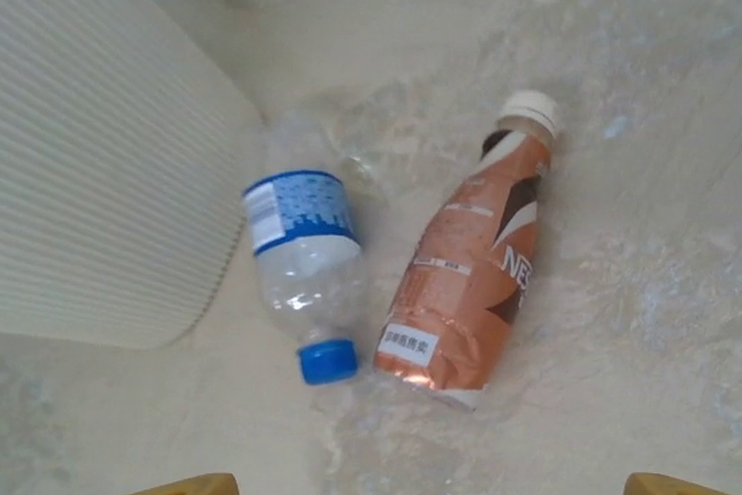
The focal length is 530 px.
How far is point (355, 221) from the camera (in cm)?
32.9
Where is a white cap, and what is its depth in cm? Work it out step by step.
Pixel: (531, 110)
Edge pixels: (508, 100), (557, 118)
Span in pixels = sqrt((557 - 508)^2 + (118 - 100)^2) = 52 px
Actual span: about 2.8 cm
Depth = focal length * actual span / span in pixels = 530 * 2.8 / 52 = 28.5 cm
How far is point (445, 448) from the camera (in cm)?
27.4
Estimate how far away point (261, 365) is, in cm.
33.0
